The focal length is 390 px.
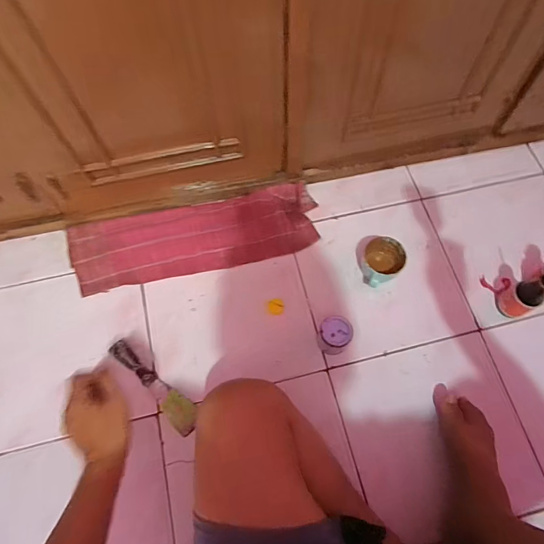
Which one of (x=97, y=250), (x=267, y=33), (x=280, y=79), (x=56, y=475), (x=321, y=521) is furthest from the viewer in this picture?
(x=97, y=250)

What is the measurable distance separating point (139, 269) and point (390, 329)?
50.2cm

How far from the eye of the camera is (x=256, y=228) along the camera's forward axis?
0.809 meters

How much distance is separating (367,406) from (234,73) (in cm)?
58.3

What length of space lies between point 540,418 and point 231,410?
0.544 metres

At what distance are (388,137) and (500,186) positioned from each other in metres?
0.280

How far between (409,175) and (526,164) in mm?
265

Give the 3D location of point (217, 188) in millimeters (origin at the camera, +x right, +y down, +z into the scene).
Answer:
(-110, -170, 831)

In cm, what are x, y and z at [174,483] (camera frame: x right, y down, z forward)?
(-15.8, 35.0, 64.2)

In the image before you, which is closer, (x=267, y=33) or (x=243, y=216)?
(x=267, y=33)

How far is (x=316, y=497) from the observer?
19.82 inches

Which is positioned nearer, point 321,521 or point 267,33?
point 321,521

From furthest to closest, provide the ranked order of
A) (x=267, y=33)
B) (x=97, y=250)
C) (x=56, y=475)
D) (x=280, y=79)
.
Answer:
(x=97, y=250), (x=56, y=475), (x=280, y=79), (x=267, y=33)

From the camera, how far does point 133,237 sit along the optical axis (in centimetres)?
82.4

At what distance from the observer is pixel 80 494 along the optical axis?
0.456 meters

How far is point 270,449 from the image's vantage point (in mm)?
516

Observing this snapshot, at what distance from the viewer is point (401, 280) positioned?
75.3 centimetres

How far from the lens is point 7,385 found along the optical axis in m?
0.715

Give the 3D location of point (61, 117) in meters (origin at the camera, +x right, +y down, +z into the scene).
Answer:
(-0.311, -0.228, 0.616)

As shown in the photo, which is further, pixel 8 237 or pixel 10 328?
pixel 8 237

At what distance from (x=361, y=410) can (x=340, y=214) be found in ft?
1.300

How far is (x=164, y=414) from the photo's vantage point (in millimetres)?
684

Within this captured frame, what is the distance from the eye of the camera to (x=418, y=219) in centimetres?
82.2
